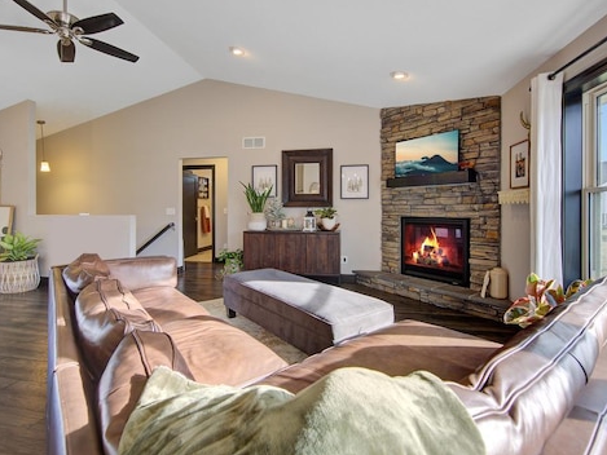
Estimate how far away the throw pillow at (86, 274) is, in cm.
193.9
